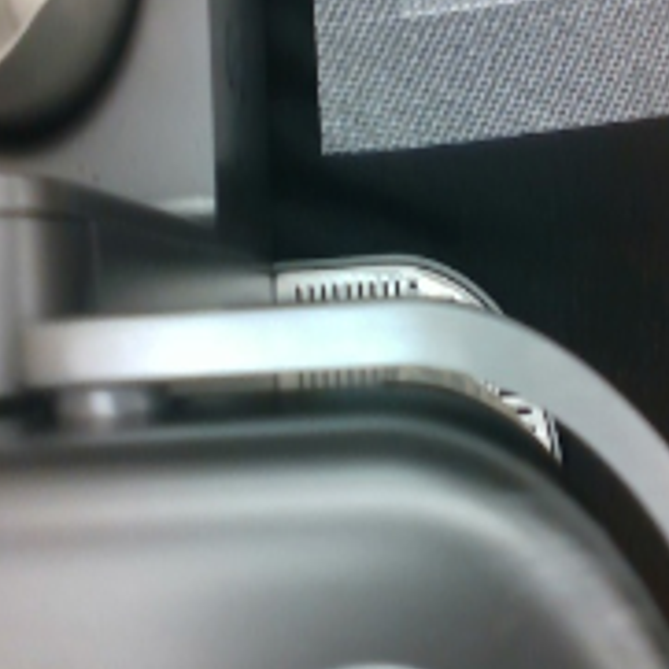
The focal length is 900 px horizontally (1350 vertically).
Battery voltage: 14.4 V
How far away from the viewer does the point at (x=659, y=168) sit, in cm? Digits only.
42.2
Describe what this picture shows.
Blurry grey metallic parts and a curved silvery bar fill the left and bottom of a close-up view, with a partly hidden pale object with dark markings behind the bar and a grey woven piece on a dark surface.
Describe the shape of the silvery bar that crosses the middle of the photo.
It runs straight from the left, then curves downward toward the right.
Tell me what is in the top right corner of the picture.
It is a piece of grey woven material, like a mat, with a straight lower edge.
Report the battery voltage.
14.4 V
